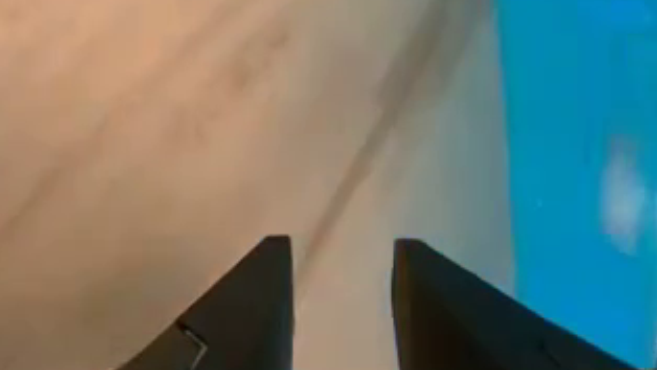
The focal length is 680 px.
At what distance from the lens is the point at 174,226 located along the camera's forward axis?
4.54 inches

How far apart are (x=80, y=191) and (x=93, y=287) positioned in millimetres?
15

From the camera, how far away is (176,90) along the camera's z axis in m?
0.112

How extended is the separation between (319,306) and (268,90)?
0.051 meters

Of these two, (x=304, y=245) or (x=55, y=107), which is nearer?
(x=55, y=107)

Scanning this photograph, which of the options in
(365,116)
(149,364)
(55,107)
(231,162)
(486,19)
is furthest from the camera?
(486,19)

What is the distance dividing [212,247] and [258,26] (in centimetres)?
4.2

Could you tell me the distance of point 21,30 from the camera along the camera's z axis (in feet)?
0.293

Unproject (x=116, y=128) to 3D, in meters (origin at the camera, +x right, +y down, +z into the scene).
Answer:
(-0.033, -0.009, 0.104)

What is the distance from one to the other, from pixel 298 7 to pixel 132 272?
0.195 feet

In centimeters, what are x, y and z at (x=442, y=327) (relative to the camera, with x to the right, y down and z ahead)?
(1.4, 1.7, 8.4)

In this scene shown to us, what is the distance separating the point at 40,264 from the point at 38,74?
0.027 metres

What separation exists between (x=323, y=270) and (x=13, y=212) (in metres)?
0.074

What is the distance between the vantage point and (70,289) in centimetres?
10.0

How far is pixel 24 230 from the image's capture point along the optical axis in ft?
0.306

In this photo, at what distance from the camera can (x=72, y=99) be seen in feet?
0.319

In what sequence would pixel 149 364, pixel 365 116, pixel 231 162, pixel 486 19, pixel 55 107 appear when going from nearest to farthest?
pixel 149 364
pixel 55 107
pixel 231 162
pixel 365 116
pixel 486 19

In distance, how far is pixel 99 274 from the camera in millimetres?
104

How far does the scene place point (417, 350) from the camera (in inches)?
3.69

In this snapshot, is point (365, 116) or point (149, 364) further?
point (365, 116)

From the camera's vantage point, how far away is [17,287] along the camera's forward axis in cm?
9.4

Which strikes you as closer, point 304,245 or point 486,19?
point 304,245

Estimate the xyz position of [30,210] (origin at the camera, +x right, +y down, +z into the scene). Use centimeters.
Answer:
(-4.2, 0.4, 9.4)
